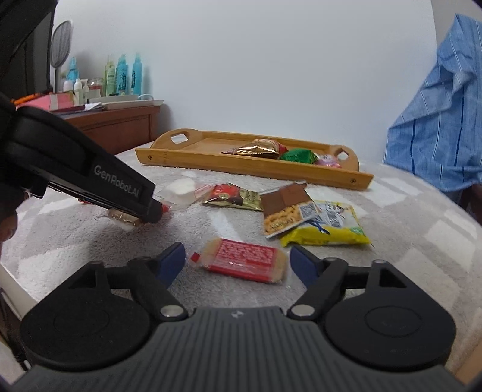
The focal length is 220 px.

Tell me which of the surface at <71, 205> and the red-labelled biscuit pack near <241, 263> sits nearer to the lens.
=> the red-labelled biscuit pack near <241, 263>
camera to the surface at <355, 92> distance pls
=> 0.624 m
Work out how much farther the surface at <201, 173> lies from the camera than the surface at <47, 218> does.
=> 0.119 m
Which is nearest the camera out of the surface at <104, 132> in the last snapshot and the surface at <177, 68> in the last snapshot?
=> the surface at <104, 132> in the last snapshot
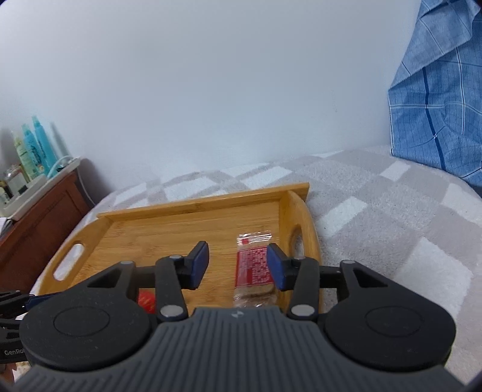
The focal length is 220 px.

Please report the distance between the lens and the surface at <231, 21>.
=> 0.347 m
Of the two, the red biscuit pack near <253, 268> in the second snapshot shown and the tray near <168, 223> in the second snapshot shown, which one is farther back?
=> the tray
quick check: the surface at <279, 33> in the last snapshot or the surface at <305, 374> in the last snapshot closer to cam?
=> the surface at <305, 374> in the last snapshot
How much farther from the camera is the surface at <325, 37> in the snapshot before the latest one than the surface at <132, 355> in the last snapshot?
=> 0.537 m
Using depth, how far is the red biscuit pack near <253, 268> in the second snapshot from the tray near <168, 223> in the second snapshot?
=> 0.163 m
